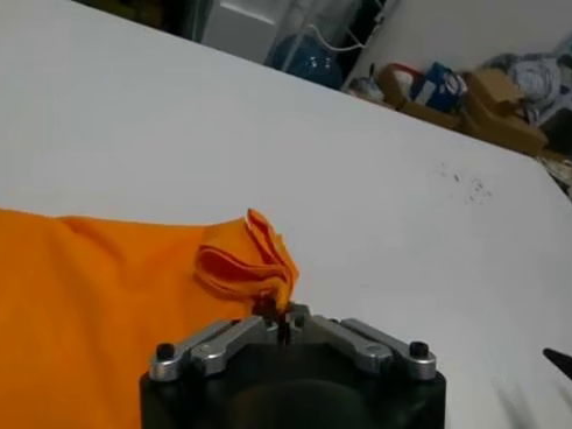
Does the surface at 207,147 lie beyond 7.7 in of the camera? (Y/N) Y
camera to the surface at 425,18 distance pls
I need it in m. Roughly 2.093 m.
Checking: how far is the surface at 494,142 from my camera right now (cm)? About 222.7 cm from the camera.
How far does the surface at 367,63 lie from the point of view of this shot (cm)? That's 220.0 cm.
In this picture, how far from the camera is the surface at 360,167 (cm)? That's 54.4 cm.
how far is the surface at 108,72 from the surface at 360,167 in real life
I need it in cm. Just about 34.4 cm.
